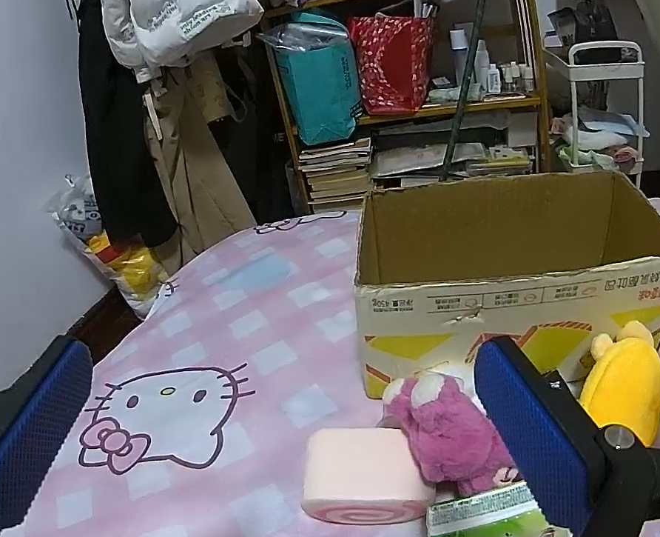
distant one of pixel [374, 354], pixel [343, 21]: pixel [343, 21]
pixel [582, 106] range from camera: 104.3 centimeters
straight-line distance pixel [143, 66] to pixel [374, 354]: 92.0 centimeters
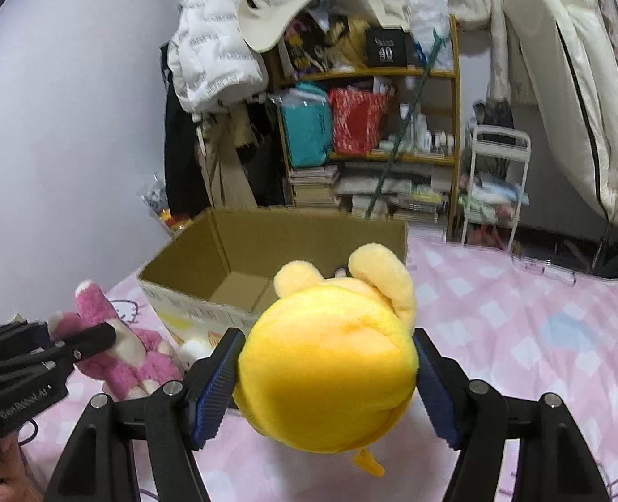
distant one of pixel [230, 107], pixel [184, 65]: pixel [230, 107]
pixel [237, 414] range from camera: 22.7 centimeters
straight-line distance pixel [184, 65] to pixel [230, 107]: 34.1 centimeters
